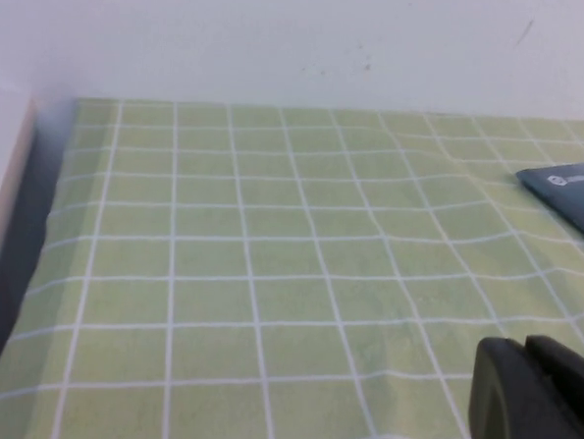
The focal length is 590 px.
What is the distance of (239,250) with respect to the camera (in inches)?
15.37

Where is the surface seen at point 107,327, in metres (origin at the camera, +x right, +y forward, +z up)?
(-0.100, 0.320, -0.058)

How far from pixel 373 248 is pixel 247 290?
0.101m

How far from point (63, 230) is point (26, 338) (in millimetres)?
99

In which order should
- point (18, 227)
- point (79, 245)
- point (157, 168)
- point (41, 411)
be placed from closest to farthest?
point (41, 411), point (79, 245), point (157, 168), point (18, 227)

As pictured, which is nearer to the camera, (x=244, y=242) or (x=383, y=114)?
(x=244, y=242)

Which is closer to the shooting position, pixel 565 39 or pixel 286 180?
pixel 286 180

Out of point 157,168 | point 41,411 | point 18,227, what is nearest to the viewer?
point 41,411

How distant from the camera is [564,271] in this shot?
411mm

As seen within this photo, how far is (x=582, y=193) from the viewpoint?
1.649ft

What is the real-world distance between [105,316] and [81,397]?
0.055 m

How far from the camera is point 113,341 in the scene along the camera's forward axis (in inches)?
12.28

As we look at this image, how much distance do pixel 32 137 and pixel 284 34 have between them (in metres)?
0.250

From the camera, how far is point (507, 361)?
98 mm

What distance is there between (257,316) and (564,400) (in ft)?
0.863

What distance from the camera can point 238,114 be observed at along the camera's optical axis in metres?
0.569

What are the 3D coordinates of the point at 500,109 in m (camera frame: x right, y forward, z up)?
(0.224, 0.647, 0.119)

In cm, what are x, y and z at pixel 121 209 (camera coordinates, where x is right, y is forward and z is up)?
(-11.9, 41.5, 0.7)

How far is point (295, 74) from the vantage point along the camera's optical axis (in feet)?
1.922

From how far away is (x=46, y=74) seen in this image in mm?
547

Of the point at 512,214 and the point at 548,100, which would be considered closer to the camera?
the point at 512,214

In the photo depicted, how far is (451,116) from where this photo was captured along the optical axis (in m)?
0.621

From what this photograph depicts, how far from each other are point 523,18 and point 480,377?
0.565 m
